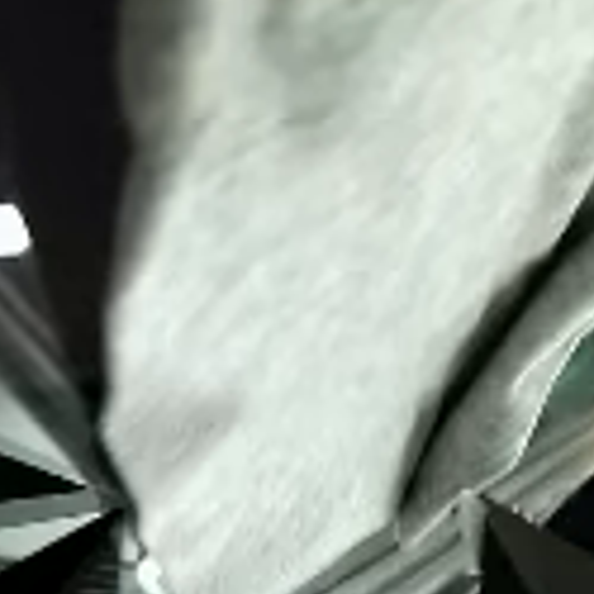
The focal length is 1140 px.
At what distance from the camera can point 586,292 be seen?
284 millimetres

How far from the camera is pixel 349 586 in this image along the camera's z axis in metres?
0.418

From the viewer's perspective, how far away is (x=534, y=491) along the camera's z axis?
57.6 centimetres

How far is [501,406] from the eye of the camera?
0.295 meters

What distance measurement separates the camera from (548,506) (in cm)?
58.7

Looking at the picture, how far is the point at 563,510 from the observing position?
0.670 metres

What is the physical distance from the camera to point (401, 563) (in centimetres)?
45.9

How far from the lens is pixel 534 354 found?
0.943 feet

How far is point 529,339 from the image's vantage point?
0.941 ft
